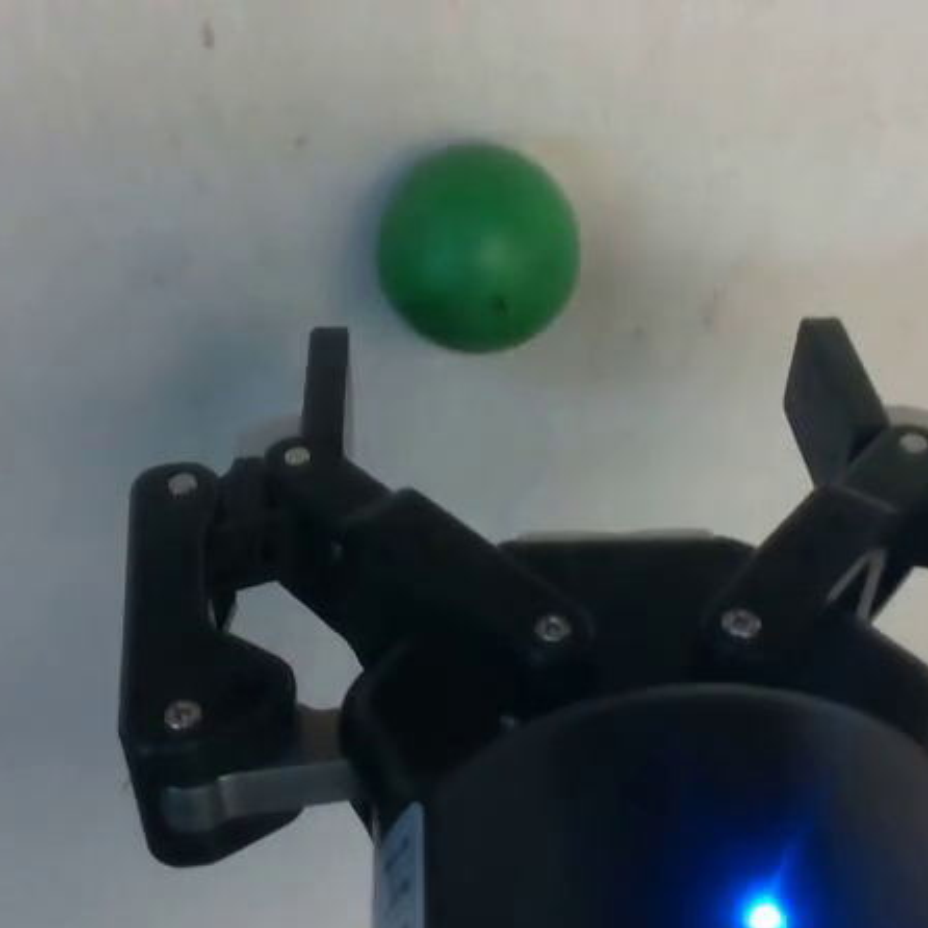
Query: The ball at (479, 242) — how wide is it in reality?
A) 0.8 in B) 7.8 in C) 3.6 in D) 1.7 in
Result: D
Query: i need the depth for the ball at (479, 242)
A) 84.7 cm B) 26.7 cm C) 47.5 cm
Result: B
